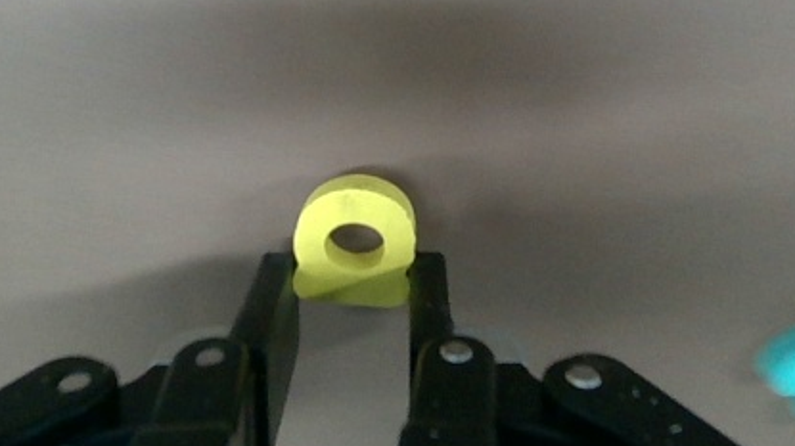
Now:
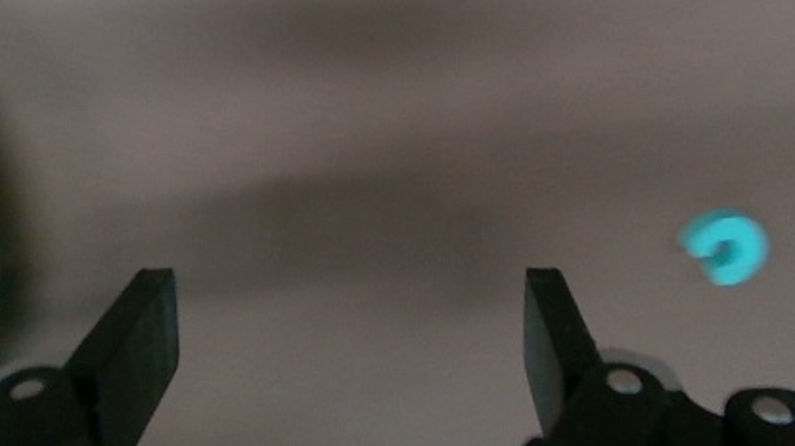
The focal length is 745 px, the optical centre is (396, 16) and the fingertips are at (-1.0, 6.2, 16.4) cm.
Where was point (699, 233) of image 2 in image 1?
[788, 358]
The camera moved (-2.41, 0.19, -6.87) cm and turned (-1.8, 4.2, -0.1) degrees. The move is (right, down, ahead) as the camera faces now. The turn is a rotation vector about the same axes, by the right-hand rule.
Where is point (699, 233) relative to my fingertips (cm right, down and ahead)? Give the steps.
In image 1: (788, 358)
Lens distortion: small
With the camera's turn undone = (788, 358) rotated by (1.8, -4.2, 0.1) degrees = (716, 320)
Shift in y = 320 - 233 = 87 px
Pixels from centre = 320 - 16 = 304 px
Depth = (focal length × move down - pixels from centre × move ahead) / shift = (745 × 0.19 - 304 × (-6.87)) / 87 = (141.55 - (-2088.48)) / 87 = 2230.03 / 87 = 25.6 cm
Right of the camera = (x - centre x) × depth / focal length = (699 - 396) × 25.6 / 745 = 10.4 cm
Down from the camera = (y - centre y) × depth / focal length = (233 - 16) × 25.6 / 745 = 7.5 cm
From the fingertips = (right, down, depth) - fingertips = (10.4, 7.5, 25.6) - (-1.0, 6.2, 16.4) = (11.4, 1.3, 9.2) cm
Between the fingers? no
